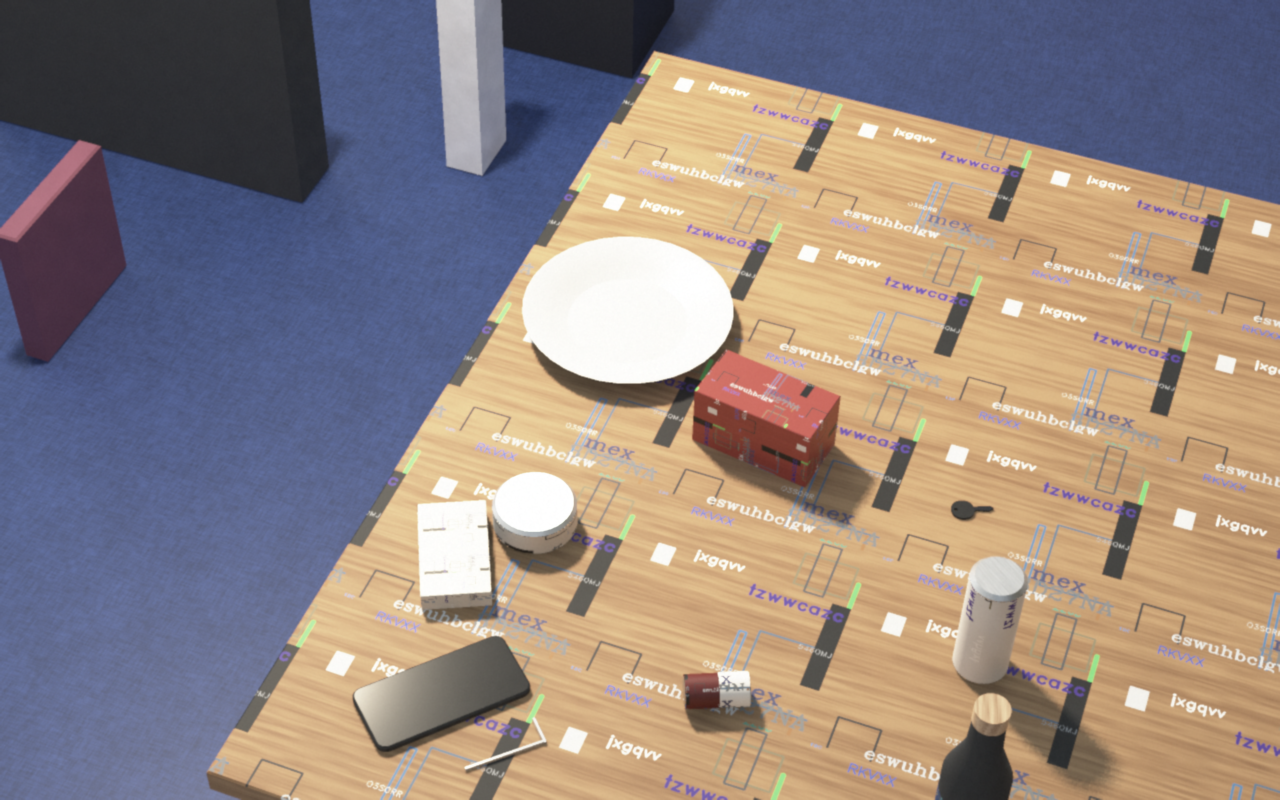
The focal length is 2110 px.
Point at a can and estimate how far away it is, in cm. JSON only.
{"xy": [989, 619], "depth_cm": 192.8}
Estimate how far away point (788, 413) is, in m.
2.140
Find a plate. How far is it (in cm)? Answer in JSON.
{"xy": [627, 310], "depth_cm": 234.2}
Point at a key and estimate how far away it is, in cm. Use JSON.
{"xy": [967, 509], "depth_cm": 215.1}
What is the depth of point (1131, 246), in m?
2.436
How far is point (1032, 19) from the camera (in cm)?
427.5
